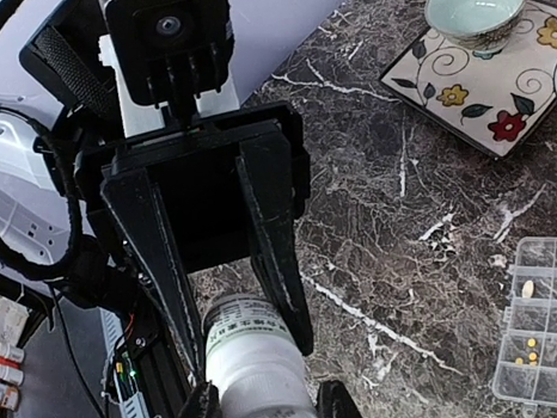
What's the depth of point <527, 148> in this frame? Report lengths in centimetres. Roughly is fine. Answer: Approximately 34 centimetres.
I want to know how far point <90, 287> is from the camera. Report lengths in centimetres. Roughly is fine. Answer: That's 49 centimetres.
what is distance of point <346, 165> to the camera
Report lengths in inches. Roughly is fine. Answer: 18 inches or so.
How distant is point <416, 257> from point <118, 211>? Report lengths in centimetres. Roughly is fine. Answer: Somewhere around 29 centimetres.
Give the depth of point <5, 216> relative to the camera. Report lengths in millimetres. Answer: 395 millimetres.
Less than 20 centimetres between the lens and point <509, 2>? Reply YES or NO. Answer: NO
